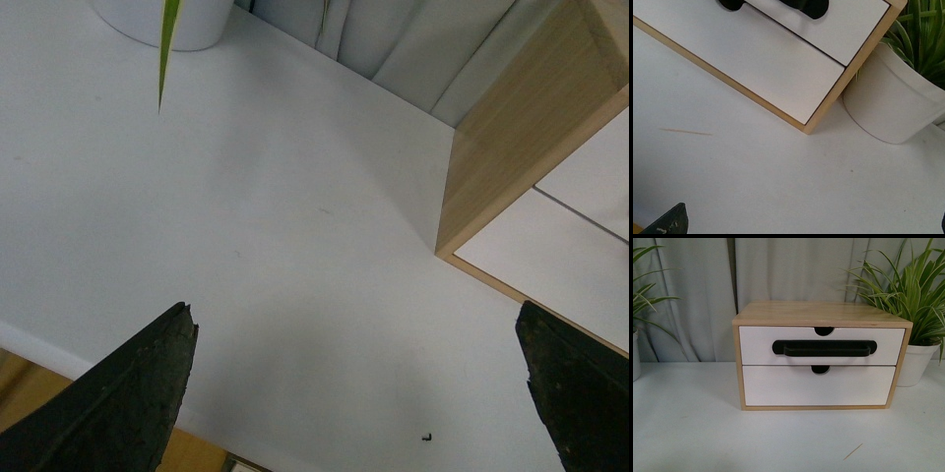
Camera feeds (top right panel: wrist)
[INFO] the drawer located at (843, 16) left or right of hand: Right
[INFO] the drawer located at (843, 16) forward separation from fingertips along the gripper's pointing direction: 0.271 m
